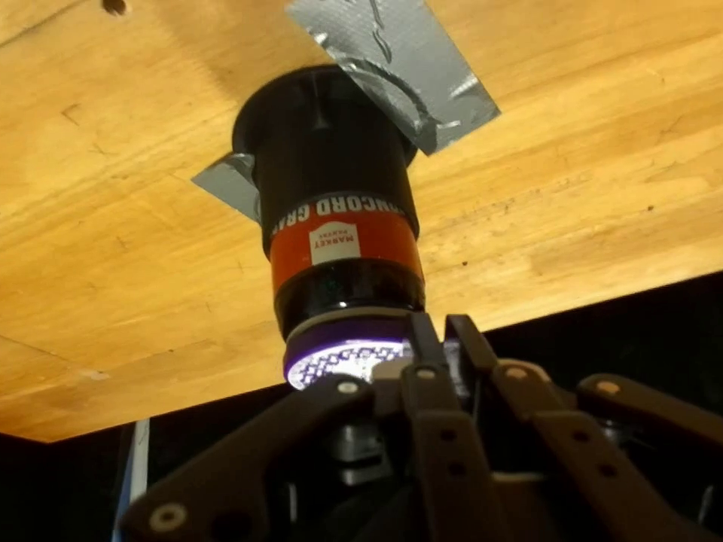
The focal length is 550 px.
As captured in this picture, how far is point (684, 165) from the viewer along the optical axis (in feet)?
1.27

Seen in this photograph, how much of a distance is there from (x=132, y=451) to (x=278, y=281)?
0.85m

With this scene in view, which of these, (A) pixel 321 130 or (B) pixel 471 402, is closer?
(B) pixel 471 402

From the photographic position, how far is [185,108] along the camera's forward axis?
0.927 ft

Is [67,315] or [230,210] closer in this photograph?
[230,210]

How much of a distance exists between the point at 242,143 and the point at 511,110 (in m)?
0.15

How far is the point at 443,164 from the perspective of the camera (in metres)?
0.35

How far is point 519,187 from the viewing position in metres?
0.38

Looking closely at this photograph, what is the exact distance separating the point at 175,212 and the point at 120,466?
731 millimetres

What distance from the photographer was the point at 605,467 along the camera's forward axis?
91 millimetres

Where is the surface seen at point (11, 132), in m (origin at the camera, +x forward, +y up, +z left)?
(0.279, 0.072, 0.181)

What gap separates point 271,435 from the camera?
0.336ft

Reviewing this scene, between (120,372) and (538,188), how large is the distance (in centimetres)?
44.2

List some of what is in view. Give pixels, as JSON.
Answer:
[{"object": "thin pale ring", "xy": [349, 310]}]

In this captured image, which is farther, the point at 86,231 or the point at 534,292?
the point at 534,292

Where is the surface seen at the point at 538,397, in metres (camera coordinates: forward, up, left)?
(0.121, -0.027, -0.038)

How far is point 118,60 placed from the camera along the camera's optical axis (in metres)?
0.25

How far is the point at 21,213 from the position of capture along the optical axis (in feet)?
1.10
